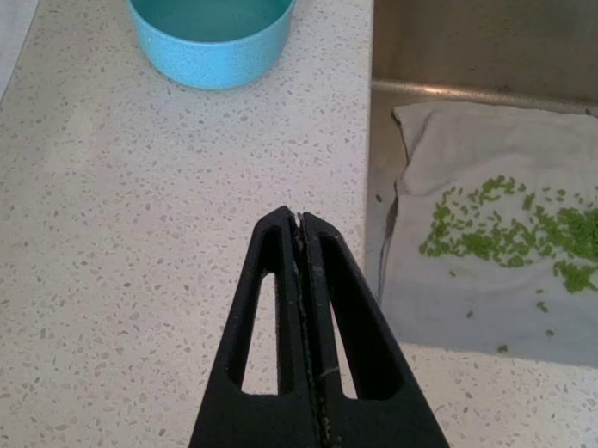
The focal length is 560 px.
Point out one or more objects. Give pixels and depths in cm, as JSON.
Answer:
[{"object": "blue bowl", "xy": [210, 15], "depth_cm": 39.4}, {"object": "sink", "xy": [552, 36], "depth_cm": 61.5}]

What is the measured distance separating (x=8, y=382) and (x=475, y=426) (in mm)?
255

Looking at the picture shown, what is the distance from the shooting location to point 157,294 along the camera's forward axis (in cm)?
31.0

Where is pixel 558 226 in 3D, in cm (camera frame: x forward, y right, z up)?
(60.0, 26.6, -0.4)

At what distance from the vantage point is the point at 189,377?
0.957 feet

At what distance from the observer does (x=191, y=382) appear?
0.291 meters

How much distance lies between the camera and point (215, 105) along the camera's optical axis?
1.234 ft

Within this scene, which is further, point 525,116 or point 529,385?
point 525,116

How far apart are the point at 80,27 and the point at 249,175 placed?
17.9 cm

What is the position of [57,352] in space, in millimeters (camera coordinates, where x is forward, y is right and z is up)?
(289, -133, -71)

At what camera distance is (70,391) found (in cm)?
28.1

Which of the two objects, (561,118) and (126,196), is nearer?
(126,196)

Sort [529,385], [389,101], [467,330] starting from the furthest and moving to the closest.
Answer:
[389,101]
[467,330]
[529,385]

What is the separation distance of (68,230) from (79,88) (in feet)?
0.365

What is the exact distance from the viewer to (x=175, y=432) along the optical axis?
278mm

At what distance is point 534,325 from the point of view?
1.791 feet

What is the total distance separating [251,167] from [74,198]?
0.369 feet

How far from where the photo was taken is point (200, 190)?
1.126 ft
